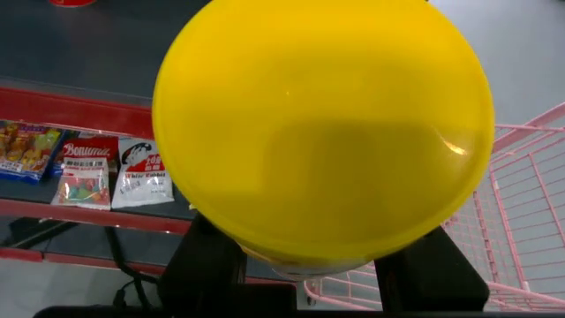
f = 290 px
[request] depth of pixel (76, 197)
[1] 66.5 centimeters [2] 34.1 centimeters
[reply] 1
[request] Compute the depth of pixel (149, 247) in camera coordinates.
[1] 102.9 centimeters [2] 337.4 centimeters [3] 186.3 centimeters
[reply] 1
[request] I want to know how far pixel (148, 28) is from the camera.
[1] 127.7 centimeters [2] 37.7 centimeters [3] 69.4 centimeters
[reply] 2
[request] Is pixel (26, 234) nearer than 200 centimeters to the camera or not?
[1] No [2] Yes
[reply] 2
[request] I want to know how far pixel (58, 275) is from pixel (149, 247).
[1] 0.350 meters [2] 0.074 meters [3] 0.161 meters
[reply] 1
